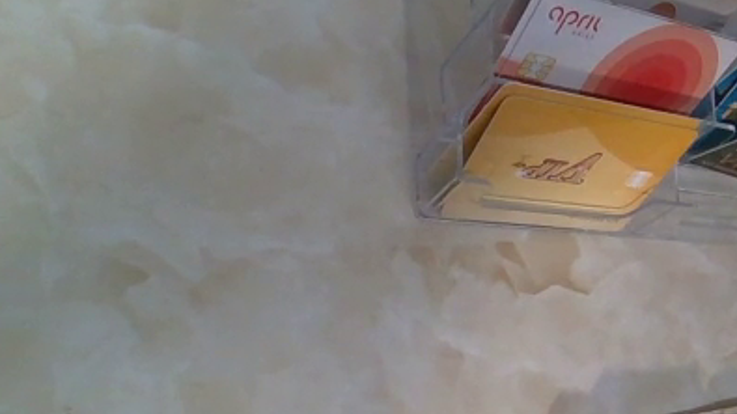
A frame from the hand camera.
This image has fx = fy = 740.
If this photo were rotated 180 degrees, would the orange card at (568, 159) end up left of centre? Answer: Yes
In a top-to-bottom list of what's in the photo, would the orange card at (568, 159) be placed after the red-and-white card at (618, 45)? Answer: Yes
